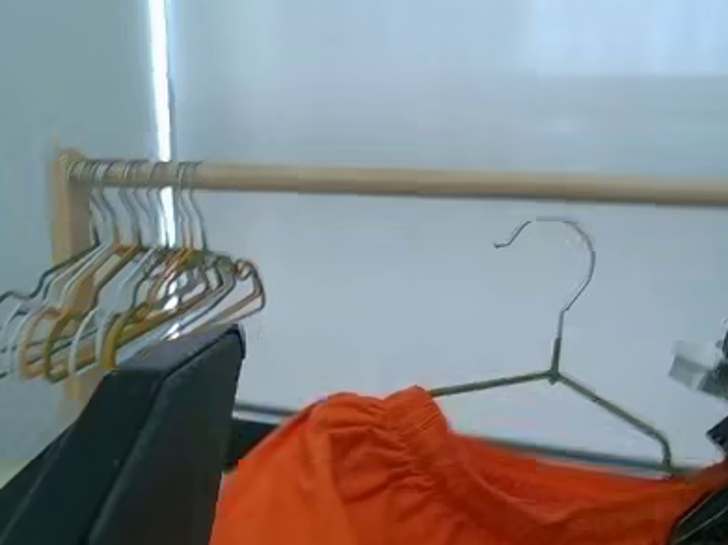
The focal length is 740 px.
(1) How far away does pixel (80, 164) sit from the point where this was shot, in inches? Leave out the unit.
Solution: 33.5
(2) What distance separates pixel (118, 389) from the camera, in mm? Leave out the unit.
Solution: 78
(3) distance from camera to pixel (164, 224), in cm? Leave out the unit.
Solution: 85.4
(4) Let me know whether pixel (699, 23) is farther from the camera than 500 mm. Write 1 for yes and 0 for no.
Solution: 1
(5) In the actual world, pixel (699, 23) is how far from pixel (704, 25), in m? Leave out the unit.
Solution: 0.009
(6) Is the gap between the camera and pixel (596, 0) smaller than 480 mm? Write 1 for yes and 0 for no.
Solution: 0
